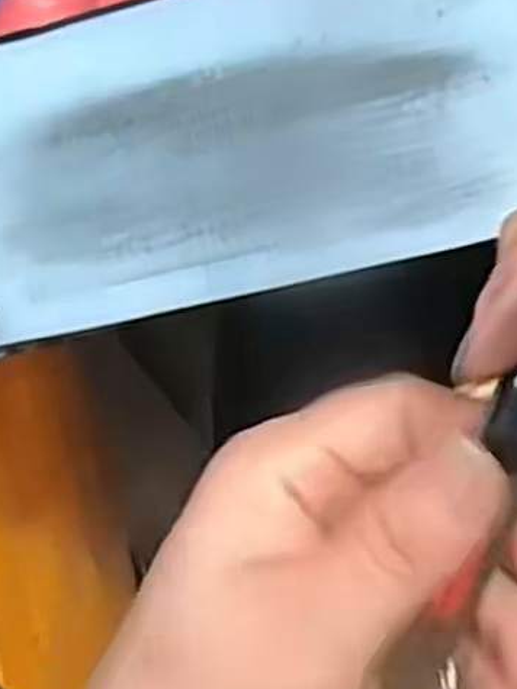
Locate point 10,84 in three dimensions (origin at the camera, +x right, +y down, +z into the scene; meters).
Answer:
(-0.077, -0.081, 0.280)

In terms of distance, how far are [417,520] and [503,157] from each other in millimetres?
116

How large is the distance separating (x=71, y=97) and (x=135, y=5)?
3.5 centimetres

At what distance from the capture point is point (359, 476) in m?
0.224

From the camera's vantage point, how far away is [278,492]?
217 millimetres

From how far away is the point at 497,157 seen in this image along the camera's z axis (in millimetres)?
268

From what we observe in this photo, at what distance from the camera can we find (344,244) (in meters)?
0.281

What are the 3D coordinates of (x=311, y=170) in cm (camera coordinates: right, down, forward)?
(1.6, -5.2, 27.7)

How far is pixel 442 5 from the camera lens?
264 millimetres

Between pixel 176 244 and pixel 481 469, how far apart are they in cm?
12.5

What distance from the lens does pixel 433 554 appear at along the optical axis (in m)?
0.204

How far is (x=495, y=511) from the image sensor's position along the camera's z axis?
0.202m

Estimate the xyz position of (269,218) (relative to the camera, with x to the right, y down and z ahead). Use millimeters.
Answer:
(3, -38, 281)

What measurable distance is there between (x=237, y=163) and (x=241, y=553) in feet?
0.389

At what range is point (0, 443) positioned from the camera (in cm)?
58.7

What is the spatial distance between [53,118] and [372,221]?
10.3 centimetres

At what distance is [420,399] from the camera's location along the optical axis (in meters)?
0.227
